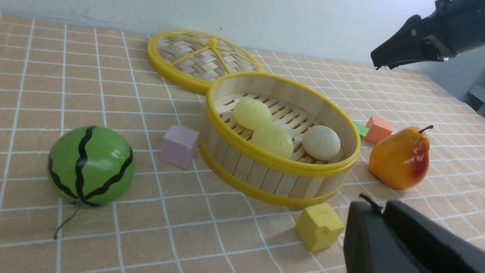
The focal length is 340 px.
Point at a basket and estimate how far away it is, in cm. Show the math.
Location: (297, 182)
Edges: (205, 105), (345, 175)
Apparent size = sqrt((345 - 205)^2 + (175 - 105)^2) = 157 px
Real size ≈ 19.3 cm
Distance = focal length * real size / apparent size = 340 * 19.3 / 157 = 41.8 cm
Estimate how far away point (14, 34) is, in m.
0.540
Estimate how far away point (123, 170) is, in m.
0.312
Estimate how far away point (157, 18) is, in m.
0.671
